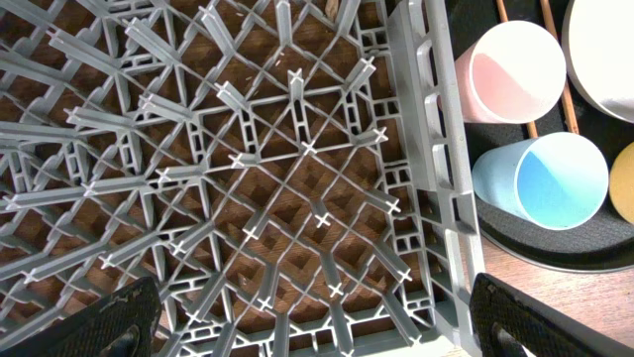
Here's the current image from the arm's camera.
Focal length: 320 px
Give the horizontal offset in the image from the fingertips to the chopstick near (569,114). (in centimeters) right by 26 cm
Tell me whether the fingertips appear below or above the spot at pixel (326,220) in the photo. below
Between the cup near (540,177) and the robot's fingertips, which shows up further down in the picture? the robot's fingertips
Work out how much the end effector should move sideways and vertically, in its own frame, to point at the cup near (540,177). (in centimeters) right by 21 cm, down by 6 cm
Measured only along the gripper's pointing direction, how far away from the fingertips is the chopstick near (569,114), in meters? ~0.26 m
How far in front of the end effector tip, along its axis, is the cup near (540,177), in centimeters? ~20 cm
